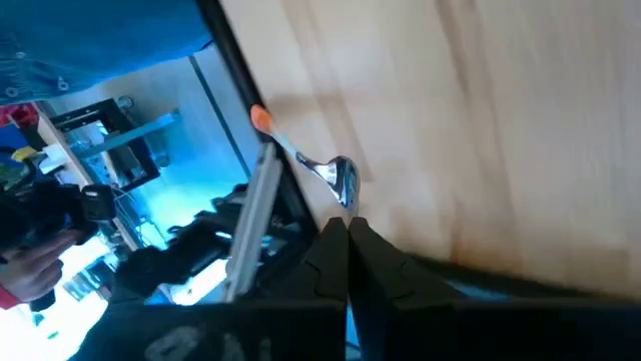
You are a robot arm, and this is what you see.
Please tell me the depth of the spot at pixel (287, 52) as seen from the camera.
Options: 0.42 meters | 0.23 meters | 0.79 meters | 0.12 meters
0.23 meters
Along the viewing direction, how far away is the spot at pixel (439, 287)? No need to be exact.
0.06 meters.
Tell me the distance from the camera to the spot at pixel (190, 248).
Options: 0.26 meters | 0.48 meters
0.48 meters
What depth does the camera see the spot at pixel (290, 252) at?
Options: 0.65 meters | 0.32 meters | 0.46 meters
0.32 meters
